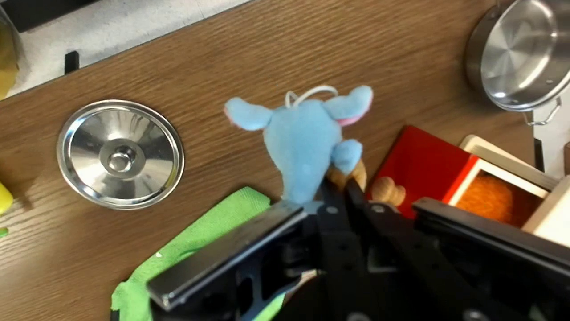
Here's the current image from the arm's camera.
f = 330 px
depth to pixel column 134, row 36:
0.906 m
camera-to-pixel column 57, row 125 distance:
0.261 m
nearer the camera, pixel column 42, row 21 or pixel column 382, row 217:
pixel column 382, row 217
pixel column 370, row 145 distance from lens:
0.312 m
depth to pixel column 502, row 193:
0.257 m
depth reading for pixel column 142, row 87:
0.260 m
pixel column 370, row 145 to pixel column 142, row 87 straight line:
0.206 m
dist pixel column 382, row 217 to pixel column 134, row 36:
0.976 m
